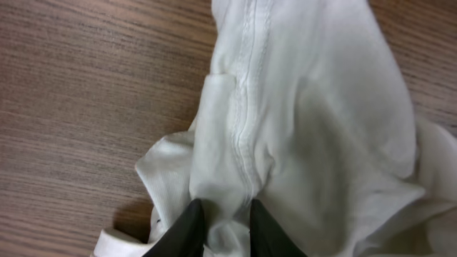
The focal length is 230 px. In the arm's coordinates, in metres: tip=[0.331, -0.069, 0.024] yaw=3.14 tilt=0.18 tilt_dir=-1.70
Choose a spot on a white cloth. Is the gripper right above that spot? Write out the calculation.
White cloth: at (307, 139)
Going straight down, the gripper lands at: (226, 194)
Error right in the picture ≈ 0.042 m
Error up in the picture ≈ 0.021 m
Picture right, in the arm's axes = (cos(yaw), sin(yaw)) = (cos(3.14), sin(3.14)) = (-1.000, 0.002)
Picture up, in the arm's axes = (-sin(yaw), cos(yaw)) = (-0.002, -1.000)
Move = error right · picture right + error up · picture up = 0.042 · (-1.000, 0.002) + 0.021 · (-0.002, -1.000) = (-0.042, -0.021) m
Goal = tip + move = (0.331, -0.069) + (-0.042, -0.021) = (0.289, -0.090) m
Distance to move = √((-0.042)² + (-0.021)²) = 0.047 m
Lined up (within 0.02 m)? 0.047 ≥ 0.02, so no
